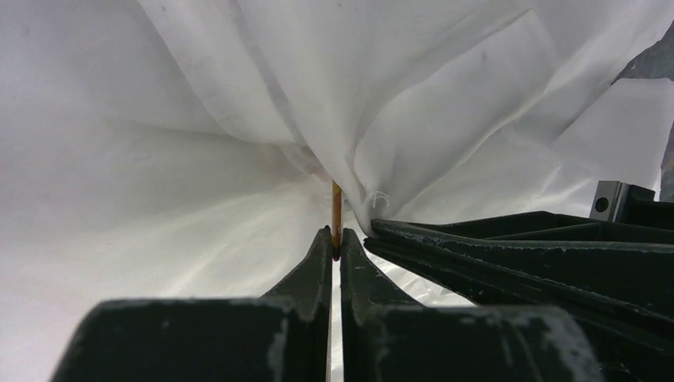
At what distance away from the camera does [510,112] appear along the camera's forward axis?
176 millimetres

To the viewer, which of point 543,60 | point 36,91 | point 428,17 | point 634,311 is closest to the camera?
point 634,311

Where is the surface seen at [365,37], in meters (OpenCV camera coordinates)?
(0.009, -0.059, 0.129)

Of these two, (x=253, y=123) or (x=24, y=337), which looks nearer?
(x=253, y=123)

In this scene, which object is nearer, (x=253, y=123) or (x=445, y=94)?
(x=253, y=123)

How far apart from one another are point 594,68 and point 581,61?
0.01 m

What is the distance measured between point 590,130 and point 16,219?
291 millimetres

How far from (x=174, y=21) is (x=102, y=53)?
25mm

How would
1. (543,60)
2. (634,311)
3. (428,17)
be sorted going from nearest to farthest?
(634,311), (428,17), (543,60)

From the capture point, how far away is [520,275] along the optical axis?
0.306 feet

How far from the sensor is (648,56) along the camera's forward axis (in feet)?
0.65

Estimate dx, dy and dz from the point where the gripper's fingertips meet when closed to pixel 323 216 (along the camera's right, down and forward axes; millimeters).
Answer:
(-8, -7, 19)

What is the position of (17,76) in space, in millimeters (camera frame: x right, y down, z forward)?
(-103, -37, 107)

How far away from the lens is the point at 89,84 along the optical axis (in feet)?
0.36

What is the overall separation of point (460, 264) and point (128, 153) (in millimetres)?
121

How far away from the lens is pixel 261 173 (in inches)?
5.82

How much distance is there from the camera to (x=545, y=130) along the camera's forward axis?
0.20 meters

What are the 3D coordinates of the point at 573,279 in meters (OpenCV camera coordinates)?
(0.059, 0.022, 0.087)

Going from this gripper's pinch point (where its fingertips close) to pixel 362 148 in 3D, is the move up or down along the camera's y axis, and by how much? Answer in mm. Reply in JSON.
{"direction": "up", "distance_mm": 37}

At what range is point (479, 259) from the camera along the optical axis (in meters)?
0.10

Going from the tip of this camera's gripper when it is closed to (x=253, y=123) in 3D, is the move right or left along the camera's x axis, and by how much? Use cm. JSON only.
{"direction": "left", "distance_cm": 3.2}

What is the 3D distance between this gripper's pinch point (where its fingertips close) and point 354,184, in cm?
2.3

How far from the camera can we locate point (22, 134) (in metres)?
0.12

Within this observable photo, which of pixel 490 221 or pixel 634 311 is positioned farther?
pixel 490 221

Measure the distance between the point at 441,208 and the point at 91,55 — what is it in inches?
6.57

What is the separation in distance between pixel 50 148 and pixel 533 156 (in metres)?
0.23

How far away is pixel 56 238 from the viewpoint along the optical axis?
13.7 cm
